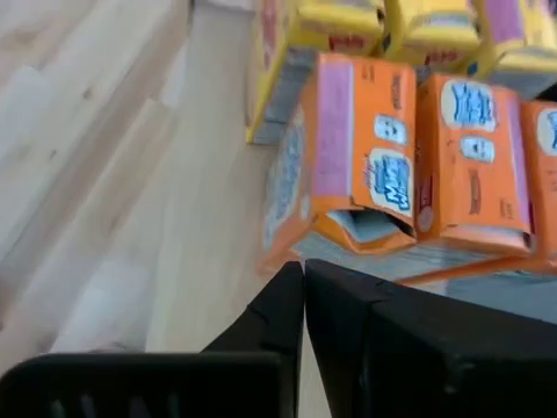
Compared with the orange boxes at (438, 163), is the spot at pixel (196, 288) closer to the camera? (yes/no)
no
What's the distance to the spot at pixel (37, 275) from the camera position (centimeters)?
33.8 centimeters
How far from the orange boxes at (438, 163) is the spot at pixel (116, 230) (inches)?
12.7 inches
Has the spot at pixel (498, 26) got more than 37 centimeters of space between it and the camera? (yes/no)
no
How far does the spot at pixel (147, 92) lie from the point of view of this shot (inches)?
17.0 inches
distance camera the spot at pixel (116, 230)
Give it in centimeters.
37.1 centimeters
